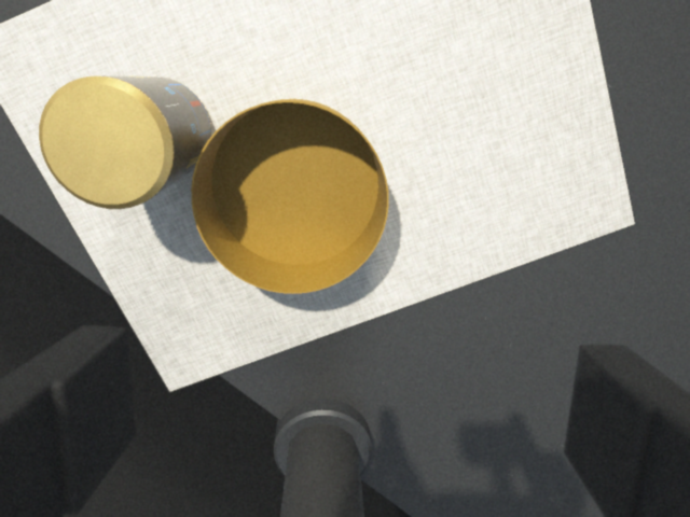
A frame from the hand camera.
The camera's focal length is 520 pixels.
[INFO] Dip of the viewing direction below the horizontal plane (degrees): 71
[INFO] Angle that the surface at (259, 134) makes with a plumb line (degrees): 90
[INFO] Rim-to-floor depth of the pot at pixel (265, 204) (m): 0.056
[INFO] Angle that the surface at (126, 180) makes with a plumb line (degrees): 90
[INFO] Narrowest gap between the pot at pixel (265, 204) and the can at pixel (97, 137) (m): 0.004
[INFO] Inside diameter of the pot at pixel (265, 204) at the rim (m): 0.132
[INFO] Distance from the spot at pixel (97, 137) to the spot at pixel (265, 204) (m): 0.146
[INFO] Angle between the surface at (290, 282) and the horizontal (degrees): 89
